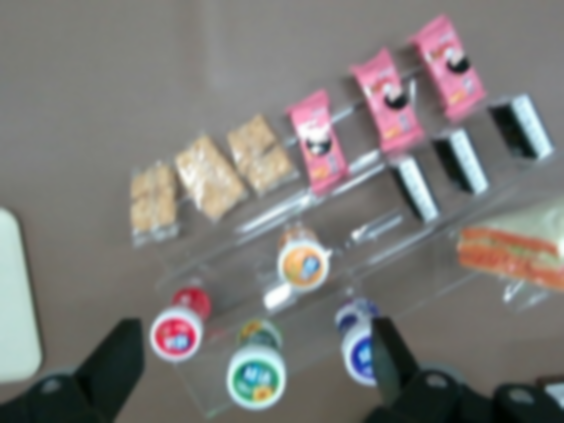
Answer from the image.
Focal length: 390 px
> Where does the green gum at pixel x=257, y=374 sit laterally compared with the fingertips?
left by 17 millimeters
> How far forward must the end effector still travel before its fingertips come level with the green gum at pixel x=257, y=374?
around 191 millimeters
